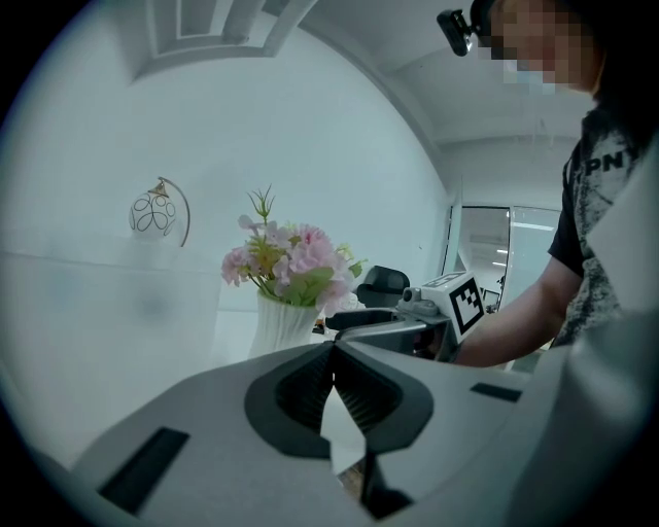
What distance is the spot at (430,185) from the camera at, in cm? 147.5cm
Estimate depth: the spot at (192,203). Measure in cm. 40.3cm
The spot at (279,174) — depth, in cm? 56.8cm
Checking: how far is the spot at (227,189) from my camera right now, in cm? 46.6cm
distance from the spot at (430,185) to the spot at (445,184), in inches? 27.5in
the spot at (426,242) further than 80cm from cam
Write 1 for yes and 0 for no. 1
